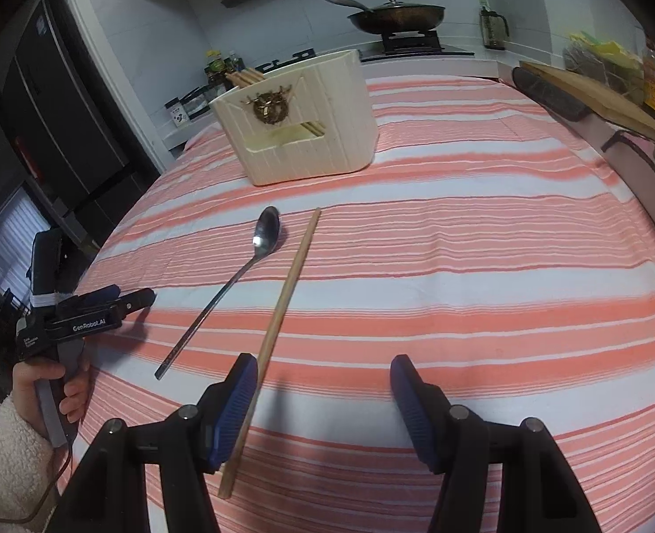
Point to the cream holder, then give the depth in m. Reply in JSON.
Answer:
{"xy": [327, 125], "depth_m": 0.245}

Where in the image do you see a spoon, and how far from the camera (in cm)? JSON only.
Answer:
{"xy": [267, 232], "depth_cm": 23.1}

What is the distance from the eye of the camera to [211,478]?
114 millimetres

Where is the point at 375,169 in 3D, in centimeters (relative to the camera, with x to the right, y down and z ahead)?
(5.1, -10.4, 27.6)

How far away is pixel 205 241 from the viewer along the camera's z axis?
28.3cm

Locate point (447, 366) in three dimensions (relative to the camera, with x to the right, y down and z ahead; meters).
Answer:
(0.065, 0.053, 0.129)

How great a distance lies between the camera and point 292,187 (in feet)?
0.96

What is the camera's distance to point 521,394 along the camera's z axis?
104mm

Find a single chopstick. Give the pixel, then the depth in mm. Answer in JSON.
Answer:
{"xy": [290, 289], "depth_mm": 193}

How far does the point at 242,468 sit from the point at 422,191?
252 mm

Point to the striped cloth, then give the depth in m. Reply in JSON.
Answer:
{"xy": [460, 254], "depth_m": 0.174}

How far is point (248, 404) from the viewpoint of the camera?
97 millimetres

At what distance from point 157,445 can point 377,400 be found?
0.11m

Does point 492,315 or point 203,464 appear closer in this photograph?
point 203,464

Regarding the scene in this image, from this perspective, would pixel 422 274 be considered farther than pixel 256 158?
No

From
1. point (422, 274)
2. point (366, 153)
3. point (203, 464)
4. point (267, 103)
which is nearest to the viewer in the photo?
point (203, 464)

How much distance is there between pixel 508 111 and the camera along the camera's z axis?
301mm

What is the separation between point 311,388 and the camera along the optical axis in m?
0.14

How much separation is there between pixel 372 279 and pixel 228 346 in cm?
11.2

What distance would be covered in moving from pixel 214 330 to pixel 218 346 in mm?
17

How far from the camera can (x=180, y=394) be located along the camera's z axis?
6.33 inches
